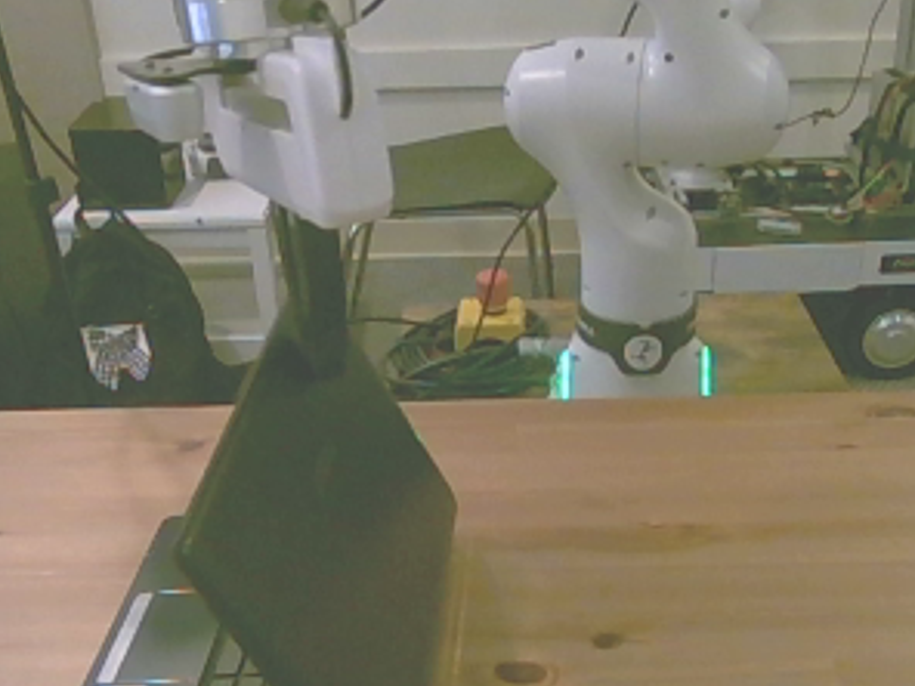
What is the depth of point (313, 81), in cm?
52.0
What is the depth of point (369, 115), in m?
0.531
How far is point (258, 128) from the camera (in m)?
0.598
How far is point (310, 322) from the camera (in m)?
0.644
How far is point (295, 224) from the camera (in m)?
0.610
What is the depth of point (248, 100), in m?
0.611
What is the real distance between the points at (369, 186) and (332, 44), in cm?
6.2
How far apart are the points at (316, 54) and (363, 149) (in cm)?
4.4
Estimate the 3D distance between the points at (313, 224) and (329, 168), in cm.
8.5
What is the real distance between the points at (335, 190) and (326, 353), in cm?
13.8
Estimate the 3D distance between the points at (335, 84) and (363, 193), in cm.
4.8
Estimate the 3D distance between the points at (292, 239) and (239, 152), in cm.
6.7
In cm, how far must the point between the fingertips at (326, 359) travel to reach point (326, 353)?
1.1
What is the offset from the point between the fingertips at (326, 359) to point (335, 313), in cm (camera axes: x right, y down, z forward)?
0.7, -2.2, -2.1
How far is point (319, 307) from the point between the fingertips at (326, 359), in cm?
3.7
